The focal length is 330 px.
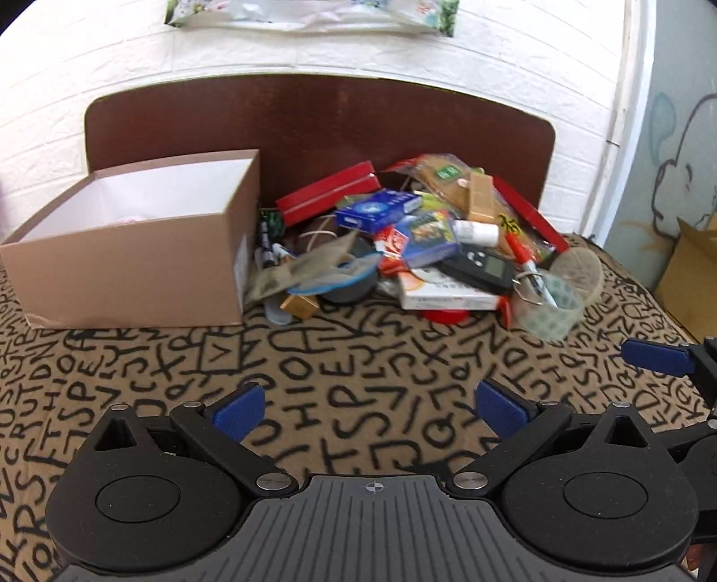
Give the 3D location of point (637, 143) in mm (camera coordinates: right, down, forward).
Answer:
(666, -402, 560)

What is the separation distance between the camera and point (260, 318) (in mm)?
325

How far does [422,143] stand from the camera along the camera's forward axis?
0.499 m

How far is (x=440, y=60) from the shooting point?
44.3cm

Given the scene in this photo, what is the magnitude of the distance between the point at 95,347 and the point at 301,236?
28.9cm

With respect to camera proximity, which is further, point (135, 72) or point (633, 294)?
point (633, 294)

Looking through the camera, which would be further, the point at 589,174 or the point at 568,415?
the point at 589,174

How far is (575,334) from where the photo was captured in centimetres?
37.0

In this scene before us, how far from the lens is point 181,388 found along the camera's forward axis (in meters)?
0.243

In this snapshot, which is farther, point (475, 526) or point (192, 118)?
point (192, 118)

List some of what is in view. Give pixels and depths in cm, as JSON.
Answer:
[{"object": "letter-print cloth", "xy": [359, 354], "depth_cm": 30.6}, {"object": "box", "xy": [135, 264], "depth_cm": 24.3}]

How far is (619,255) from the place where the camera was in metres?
0.767

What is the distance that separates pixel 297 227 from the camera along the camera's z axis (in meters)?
0.449

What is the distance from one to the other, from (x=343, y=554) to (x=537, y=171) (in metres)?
0.680

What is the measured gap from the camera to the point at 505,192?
1.452 ft

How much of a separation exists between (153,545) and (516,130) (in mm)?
660

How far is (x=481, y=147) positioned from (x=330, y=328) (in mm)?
421

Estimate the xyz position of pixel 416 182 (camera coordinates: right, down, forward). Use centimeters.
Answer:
(6.2, -16.8, 44.1)
